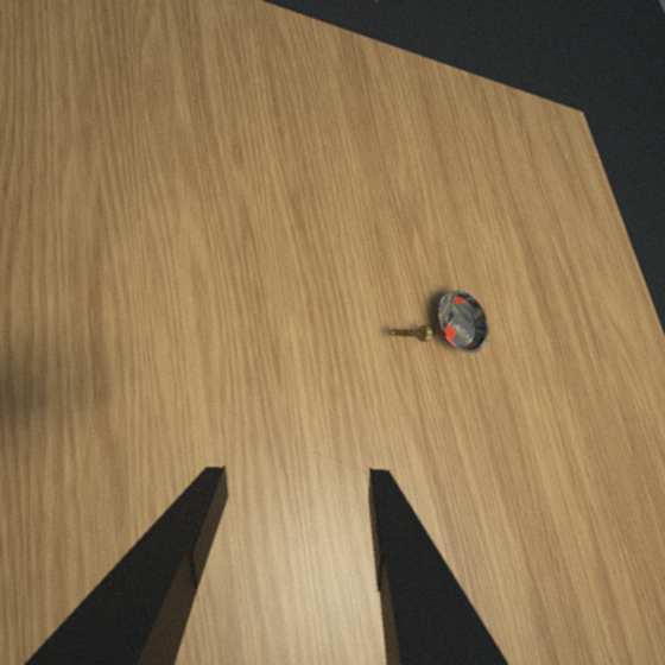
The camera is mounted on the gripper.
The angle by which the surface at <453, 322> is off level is 0°.
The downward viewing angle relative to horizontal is 59°.
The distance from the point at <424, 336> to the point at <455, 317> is 5.2 centimetres.
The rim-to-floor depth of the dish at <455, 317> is 0.9 centimetres.
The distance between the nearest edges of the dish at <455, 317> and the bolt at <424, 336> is 1.3 centimetres.
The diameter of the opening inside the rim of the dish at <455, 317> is 5.5 centimetres.
